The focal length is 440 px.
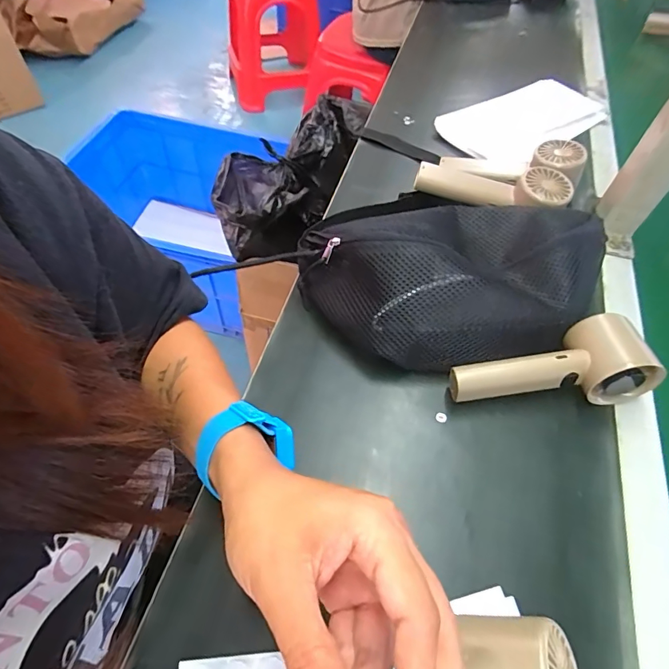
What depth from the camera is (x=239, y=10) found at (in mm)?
1675

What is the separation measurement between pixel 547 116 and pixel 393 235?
41.3 cm

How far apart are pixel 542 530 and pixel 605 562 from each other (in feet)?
0.139

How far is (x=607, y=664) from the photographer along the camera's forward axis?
0.269 meters

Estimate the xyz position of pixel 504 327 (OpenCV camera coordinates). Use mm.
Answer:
(142, -6, 368)

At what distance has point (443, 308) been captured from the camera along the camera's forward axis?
36.8 cm

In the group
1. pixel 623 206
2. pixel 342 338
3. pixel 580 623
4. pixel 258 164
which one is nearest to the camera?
pixel 580 623

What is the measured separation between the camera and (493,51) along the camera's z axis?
0.795 m

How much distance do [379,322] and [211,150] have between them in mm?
1138

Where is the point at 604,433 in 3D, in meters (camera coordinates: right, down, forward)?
(0.219, 0.081, 0.357)

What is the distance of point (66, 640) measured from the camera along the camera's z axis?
21.2cm

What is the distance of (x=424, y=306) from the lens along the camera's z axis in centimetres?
36.5

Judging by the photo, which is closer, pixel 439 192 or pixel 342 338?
pixel 342 338

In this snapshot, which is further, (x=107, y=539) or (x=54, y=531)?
(x=107, y=539)

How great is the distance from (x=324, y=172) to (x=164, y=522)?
0.749 m

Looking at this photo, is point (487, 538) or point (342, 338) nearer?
point (487, 538)

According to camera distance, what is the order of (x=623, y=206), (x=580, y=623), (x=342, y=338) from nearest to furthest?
(x=580, y=623) < (x=342, y=338) < (x=623, y=206)

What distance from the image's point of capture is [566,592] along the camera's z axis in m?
0.291

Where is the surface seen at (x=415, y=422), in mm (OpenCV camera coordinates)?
(68, 75, 370)

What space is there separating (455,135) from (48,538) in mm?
623

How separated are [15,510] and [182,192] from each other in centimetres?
138.1

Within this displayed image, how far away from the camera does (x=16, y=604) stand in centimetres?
19.2

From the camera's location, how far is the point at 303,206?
773 mm
